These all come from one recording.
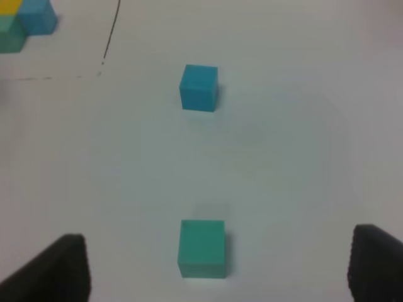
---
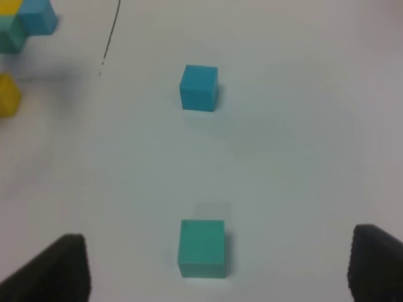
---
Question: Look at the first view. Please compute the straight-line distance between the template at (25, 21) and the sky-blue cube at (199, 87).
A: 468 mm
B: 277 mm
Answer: B

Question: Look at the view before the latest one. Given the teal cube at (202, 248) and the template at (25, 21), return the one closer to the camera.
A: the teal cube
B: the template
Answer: A

